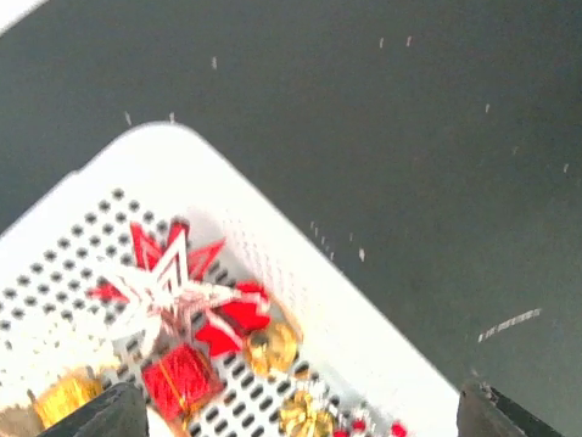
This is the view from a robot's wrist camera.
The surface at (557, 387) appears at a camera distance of 27 cm.
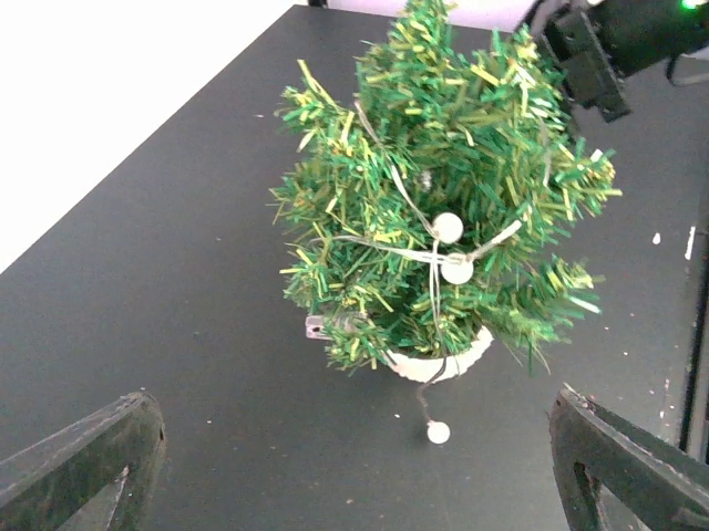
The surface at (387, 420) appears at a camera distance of 37 cm.
